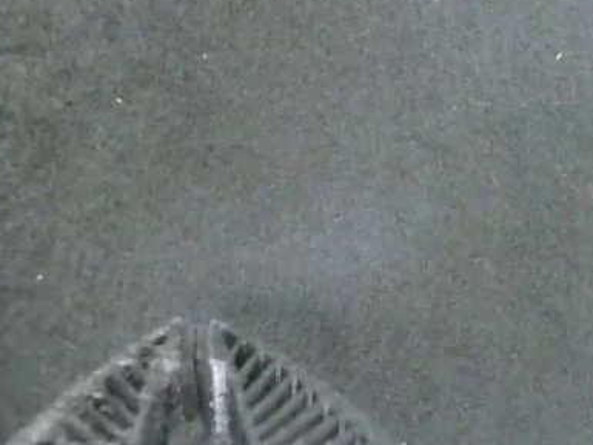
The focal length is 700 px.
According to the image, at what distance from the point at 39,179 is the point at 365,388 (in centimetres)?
8.6

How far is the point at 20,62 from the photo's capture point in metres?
0.154

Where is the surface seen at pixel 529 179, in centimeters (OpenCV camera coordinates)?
(5.8, -1.1, 18.1)

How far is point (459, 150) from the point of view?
178 mm

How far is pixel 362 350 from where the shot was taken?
16.0cm

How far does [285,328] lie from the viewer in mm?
157

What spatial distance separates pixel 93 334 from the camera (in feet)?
0.478

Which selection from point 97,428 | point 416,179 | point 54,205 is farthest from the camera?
point 416,179

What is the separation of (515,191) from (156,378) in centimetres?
10.9

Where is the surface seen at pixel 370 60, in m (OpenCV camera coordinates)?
(0.018, -0.040, 0.177)

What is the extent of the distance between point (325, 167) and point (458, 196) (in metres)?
0.034

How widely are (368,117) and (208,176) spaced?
0.140 feet

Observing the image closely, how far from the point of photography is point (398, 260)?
0.167m

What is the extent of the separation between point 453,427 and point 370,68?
8.8cm

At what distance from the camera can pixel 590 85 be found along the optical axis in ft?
0.629

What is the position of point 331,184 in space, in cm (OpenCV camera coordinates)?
(0.8, -0.9, 16.7)

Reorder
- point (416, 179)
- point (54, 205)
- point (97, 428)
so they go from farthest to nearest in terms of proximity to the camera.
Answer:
point (416, 179)
point (54, 205)
point (97, 428)

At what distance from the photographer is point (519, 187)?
18.0 centimetres

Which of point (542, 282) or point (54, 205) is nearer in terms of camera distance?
point (54, 205)

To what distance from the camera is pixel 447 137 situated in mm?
178

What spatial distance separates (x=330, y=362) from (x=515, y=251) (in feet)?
0.180

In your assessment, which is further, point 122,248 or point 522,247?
point 522,247
